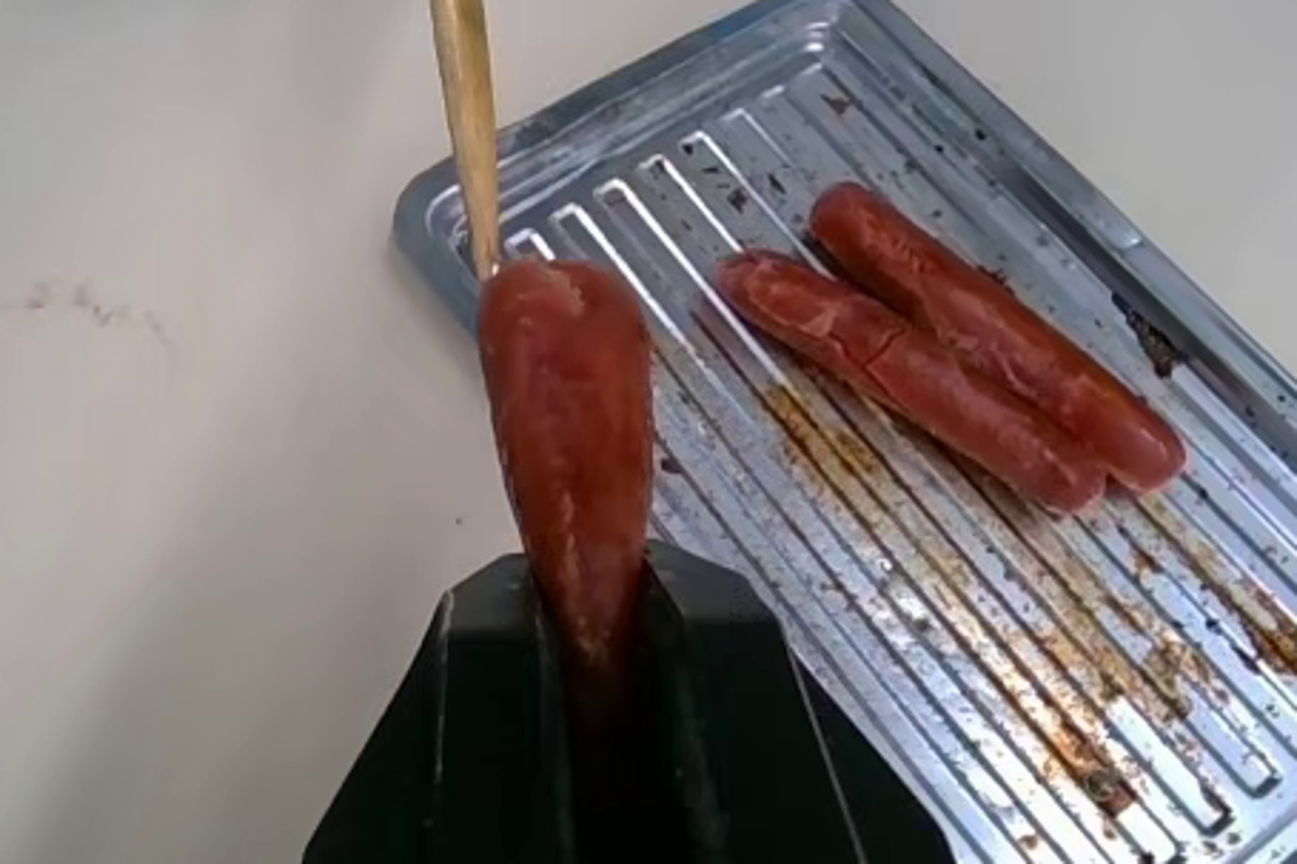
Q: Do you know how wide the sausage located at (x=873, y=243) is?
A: Approximately 17mm.
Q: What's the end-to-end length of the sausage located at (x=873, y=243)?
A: Approximately 93mm.
